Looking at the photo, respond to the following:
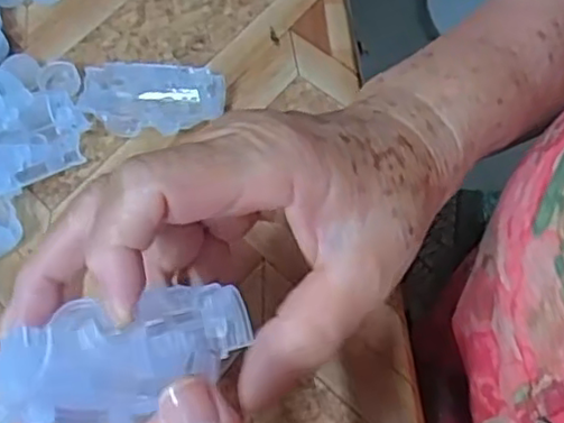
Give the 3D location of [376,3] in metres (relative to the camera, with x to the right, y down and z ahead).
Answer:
(0.212, -0.467, 1.633)

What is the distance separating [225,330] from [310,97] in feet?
0.556

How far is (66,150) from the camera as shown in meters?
0.350

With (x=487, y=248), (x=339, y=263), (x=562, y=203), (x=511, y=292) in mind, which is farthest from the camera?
(x=487, y=248)

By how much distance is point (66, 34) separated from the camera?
400 millimetres

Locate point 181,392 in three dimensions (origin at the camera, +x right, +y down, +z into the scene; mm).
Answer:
(-24, 44, 180)

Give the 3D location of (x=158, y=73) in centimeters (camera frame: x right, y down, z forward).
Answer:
(-6.2, -6.9, 36.7)

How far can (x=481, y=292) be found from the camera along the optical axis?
337mm

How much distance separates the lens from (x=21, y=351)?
19.3 cm

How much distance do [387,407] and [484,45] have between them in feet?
0.492

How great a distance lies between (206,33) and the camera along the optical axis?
1.285ft

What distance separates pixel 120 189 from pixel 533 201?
0.169 meters

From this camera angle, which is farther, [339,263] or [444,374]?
[444,374]

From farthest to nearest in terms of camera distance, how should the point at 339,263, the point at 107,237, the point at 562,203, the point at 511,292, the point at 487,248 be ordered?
the point at 487,248 → the point at 511,292 → the point at 562,203 → the point at 339,263 → the point at 107,237

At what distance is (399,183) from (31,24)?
0.259 meters

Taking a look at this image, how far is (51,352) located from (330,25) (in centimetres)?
25.2

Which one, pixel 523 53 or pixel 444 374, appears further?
pixel 444 374

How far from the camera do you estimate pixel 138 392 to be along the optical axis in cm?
21.7

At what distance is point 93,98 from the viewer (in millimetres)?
363

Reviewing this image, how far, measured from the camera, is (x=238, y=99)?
0.366m

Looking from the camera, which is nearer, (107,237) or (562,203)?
(107,237)

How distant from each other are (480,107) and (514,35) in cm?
4.7

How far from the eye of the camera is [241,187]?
0.709ft
